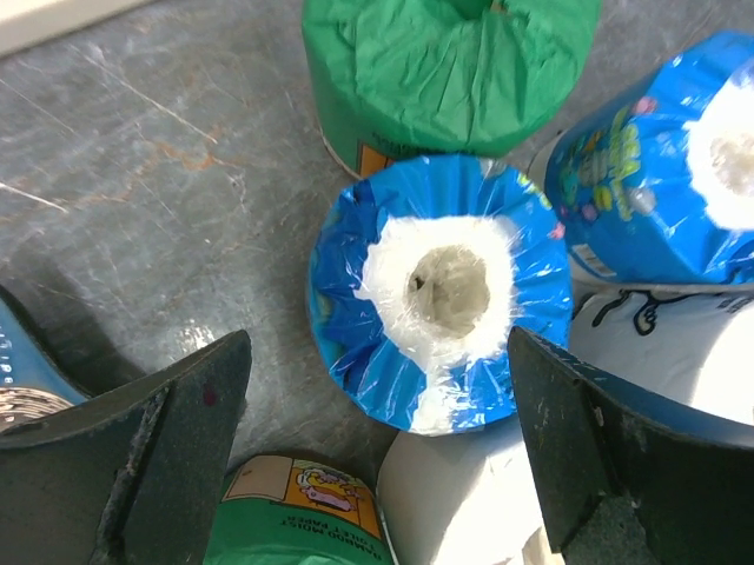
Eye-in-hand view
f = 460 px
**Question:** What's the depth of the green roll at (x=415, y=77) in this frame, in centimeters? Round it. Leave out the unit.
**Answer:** 16

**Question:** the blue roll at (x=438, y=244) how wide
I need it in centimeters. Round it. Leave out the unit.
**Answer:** 10

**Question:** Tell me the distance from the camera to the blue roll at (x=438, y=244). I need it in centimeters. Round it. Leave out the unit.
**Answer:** 18

